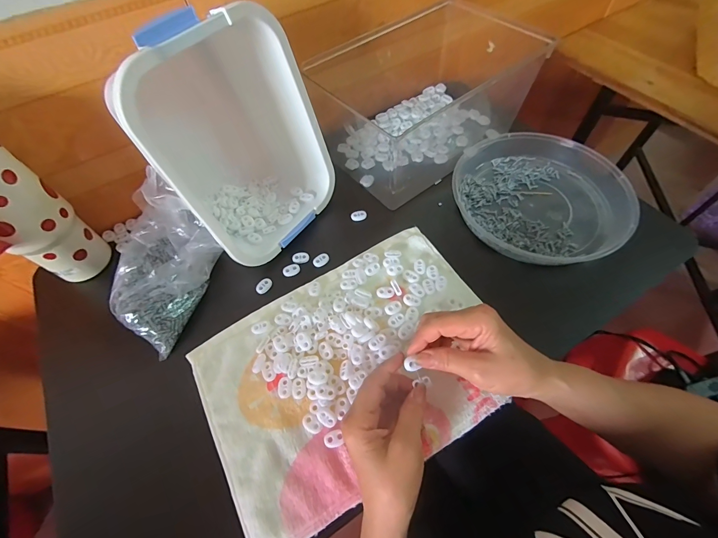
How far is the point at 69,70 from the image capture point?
1.196 ft

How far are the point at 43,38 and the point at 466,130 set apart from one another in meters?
0.559

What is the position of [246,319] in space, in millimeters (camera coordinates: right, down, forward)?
(-141, 63, 415)

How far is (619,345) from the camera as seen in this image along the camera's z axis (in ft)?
2.356

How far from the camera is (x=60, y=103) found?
0.383 meters

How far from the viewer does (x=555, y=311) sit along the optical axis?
413 mm

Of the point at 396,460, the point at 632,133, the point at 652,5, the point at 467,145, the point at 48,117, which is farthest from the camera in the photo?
the point at 632,133

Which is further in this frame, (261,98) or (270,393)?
(261,98)

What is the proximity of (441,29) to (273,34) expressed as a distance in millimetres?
358

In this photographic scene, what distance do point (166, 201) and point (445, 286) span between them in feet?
1.171

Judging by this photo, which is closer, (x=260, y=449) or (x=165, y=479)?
(x=260, y=449)

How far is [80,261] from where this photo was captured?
1.442 feet

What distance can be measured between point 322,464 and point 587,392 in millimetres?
253

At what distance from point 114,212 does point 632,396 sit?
2.376 ft

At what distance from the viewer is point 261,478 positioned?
1.044ft

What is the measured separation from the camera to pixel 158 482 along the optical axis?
1.610 feet

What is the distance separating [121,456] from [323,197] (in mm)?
463

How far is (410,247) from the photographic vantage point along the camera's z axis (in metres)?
0.454

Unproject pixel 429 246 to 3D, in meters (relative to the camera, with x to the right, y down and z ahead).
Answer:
(0.097, -0.031, 0.450)

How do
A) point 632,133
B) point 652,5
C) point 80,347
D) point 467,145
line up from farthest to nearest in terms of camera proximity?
point 632,133, point 652,5, point 467,145, point 80,347

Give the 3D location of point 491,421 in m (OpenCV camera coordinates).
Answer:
(0.197, 0.226, 0.488)

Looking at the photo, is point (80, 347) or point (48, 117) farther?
point (80, 347)

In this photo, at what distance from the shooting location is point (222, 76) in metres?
0.429
